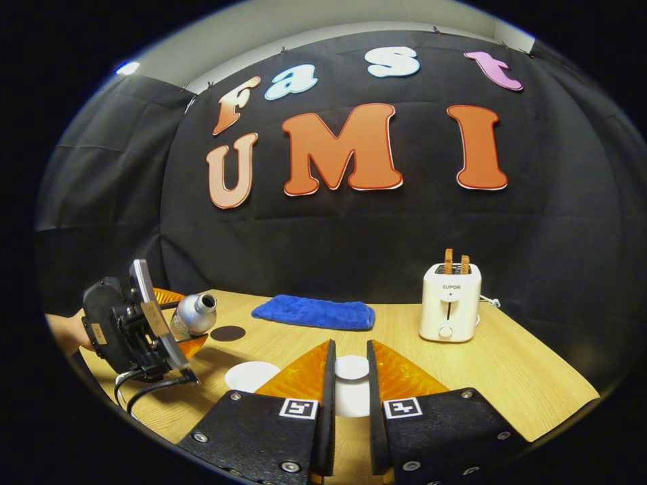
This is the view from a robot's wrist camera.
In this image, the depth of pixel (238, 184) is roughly 78 cm.
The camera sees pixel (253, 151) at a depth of 74 cm.
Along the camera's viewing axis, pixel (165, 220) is 93 cm out.
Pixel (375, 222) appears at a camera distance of 60 cm.
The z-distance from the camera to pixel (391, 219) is 58 cm.
